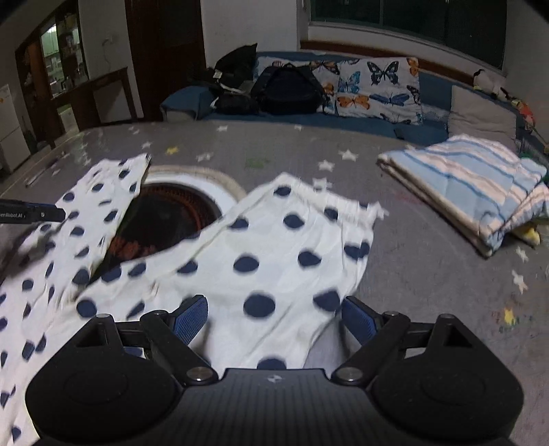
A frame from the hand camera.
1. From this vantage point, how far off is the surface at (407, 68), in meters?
1.21
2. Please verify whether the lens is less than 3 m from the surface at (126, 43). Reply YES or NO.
YES
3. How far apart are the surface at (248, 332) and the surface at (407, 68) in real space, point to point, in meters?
1.79
